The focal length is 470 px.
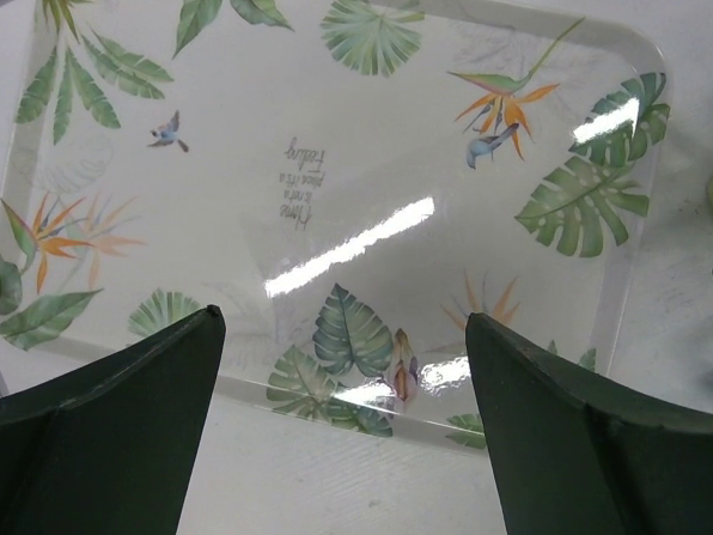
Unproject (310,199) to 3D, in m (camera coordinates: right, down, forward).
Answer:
(-0.033, -0.049, 0.335)

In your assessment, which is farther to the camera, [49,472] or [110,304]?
[110,304]

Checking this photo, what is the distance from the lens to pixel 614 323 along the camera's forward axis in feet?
1.078

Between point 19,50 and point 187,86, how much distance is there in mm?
132

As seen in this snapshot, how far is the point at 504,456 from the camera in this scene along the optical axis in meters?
0.111

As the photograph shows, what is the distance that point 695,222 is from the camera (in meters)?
0.325

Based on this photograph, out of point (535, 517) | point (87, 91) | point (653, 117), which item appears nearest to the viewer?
point (535, 517)

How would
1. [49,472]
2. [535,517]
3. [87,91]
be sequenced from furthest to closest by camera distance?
1. [87,91]
2. [535,517]
3. [49,472]

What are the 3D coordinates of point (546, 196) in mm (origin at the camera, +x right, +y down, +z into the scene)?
(132, -49, 327)

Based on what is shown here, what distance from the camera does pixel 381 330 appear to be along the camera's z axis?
0.335 m

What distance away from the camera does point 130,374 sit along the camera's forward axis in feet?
0.309

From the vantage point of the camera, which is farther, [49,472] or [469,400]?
[469,400]

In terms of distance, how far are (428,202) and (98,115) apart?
25.2 centimetres

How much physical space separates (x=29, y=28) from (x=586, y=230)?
1.415ft

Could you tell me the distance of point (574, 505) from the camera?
0.248 ft

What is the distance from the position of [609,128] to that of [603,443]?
1.049 feet

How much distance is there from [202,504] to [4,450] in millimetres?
336

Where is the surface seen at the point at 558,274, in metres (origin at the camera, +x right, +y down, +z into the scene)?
(0.141, 0.005, 0.328)

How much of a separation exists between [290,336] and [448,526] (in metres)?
0.179

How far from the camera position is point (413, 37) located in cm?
33.0

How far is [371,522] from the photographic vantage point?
0.343 m

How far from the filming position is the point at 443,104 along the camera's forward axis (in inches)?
12.96

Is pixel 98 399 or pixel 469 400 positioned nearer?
pixel 98 399
